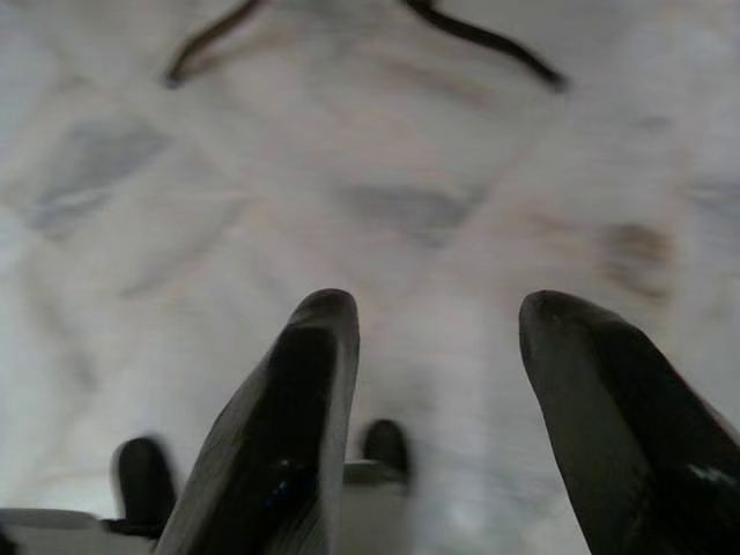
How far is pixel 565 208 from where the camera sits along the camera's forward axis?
2.430ft

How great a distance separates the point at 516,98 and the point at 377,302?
1.367ft

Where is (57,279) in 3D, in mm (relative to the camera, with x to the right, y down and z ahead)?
(-522, 12, 776)

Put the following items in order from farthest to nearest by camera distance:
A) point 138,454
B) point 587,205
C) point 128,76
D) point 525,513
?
point 128,76, point 587,205, point 138,454, point 525,513

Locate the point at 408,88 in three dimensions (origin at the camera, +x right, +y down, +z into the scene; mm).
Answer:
(68, -313, 792)

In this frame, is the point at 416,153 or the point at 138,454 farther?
the point at 416,153

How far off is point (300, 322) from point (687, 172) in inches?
33.83

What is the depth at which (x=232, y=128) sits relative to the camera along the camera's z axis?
79.8cm

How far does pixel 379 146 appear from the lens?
2.547ft

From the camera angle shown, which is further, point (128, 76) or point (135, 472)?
point (128, 76)

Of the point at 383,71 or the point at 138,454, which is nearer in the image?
the point at 138,454

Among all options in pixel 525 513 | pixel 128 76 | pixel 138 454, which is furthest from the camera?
pixel 128 76

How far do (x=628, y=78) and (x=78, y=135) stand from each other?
95.2cm

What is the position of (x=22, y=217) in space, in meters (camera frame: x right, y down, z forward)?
(-0.601, -0.094, 0.804)

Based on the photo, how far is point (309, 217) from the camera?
758 millimetres

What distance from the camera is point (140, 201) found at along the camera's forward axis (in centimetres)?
78.5

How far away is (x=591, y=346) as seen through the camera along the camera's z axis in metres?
0.07

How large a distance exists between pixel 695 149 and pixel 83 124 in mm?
1039

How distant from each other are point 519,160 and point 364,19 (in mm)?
374

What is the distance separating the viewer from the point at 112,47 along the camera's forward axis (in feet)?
2.80

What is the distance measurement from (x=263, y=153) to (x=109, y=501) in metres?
0.57

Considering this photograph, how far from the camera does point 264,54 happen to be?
823mm

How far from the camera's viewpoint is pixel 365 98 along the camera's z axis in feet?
2.60
